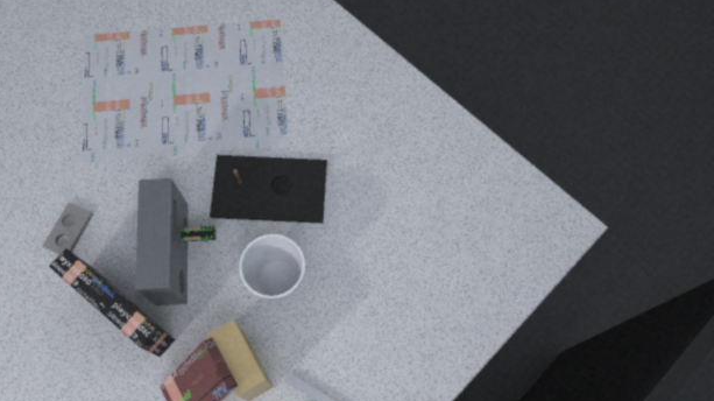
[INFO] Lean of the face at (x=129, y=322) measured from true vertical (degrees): 90
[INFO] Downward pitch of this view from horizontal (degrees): 71
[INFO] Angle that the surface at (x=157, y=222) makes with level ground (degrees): 0
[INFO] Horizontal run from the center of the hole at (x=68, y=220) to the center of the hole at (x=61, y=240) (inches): 1.1
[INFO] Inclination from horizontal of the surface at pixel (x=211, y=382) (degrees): 52
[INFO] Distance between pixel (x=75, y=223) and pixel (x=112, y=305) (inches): 7.4
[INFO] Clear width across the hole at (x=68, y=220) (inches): 0.7
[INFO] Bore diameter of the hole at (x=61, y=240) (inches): 0.7
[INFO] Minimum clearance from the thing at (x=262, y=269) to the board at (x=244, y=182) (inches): 2.1
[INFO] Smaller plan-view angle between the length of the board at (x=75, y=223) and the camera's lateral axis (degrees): 67
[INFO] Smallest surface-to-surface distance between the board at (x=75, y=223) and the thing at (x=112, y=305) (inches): 1.4
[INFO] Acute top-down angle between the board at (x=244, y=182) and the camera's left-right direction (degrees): 3
